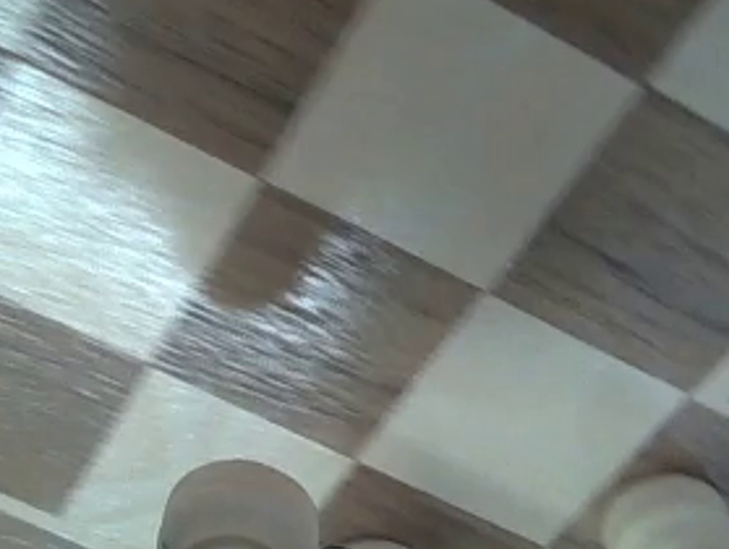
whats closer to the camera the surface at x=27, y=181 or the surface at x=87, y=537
The surface at x=27, y=181 is nearer the lens.
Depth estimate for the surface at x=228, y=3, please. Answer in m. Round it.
Its depth is about 0.11 meters.
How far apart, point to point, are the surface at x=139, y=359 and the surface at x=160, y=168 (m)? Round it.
Best guess: 0.03 meters.
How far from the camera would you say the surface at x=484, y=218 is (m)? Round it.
0.12 meters.
